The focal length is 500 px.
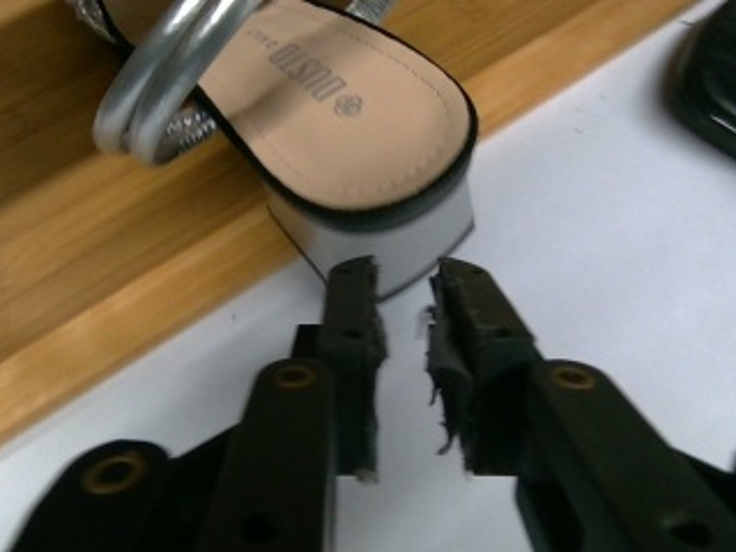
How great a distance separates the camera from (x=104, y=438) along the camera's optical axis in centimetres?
15.4

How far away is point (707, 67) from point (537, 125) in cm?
5.7

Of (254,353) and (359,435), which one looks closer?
(359,435)

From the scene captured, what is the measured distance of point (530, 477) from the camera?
0.249 ft

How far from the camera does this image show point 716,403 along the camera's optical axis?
148mm

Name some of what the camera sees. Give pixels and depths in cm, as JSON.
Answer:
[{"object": "sandal", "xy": [336, 109], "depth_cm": 12.0}]

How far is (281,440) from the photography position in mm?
61

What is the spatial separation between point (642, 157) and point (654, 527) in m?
0.165

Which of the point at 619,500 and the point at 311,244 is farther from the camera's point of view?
the point at 311,244

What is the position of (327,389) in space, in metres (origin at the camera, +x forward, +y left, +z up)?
(0.070, 0.006, -0.016)

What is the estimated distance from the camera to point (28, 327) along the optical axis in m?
0.164

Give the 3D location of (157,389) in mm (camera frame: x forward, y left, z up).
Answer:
(159, 68, -37)

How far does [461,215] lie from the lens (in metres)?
0.145

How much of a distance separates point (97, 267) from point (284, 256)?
0.216 ft

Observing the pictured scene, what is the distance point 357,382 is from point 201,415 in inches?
3.74

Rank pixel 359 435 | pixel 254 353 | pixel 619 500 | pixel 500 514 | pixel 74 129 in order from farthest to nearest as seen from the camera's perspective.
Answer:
pixel 74 129, pixel 254 353, pixel 500 514, pixel 359 435, pixel 619 500

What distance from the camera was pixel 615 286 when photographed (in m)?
0.163

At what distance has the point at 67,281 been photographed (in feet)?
0.557
